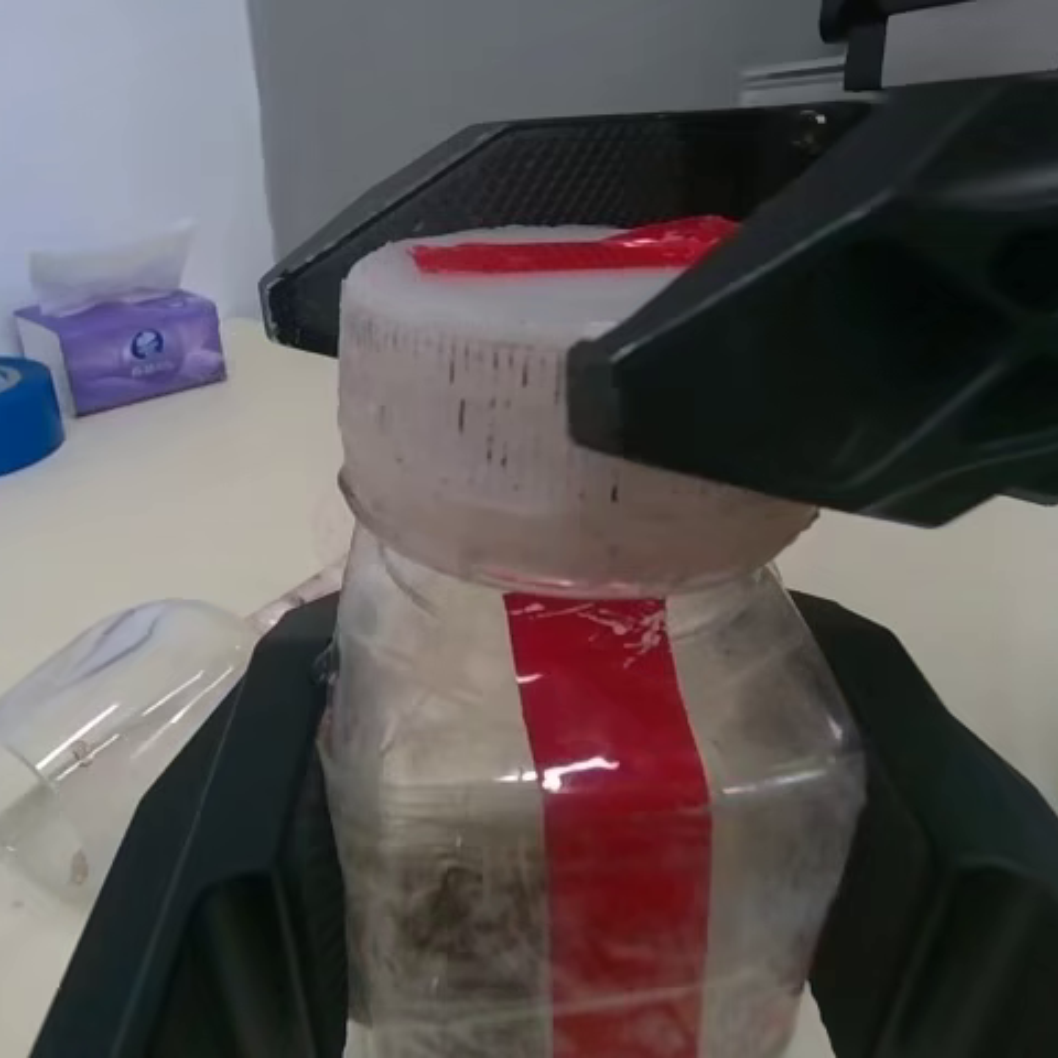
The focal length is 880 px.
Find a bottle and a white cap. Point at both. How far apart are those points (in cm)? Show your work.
Bottle: pixel (594, 754), depth ≈ 5.8 cm
White cap: pixel (466, 474), depth ≈ 5.9 cm
Offset across the image ≈ 2.1 cm
Depth offset = 5.9 - 5.8 = 0.1 cm
Total distance = sqrt(offset across the image^2 + depth offset^2) = sqrt(2.1^2 + 0.1^2) = 2.1 cm
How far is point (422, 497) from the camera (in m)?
0.061
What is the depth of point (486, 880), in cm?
6.0
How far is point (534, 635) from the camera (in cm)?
6.3
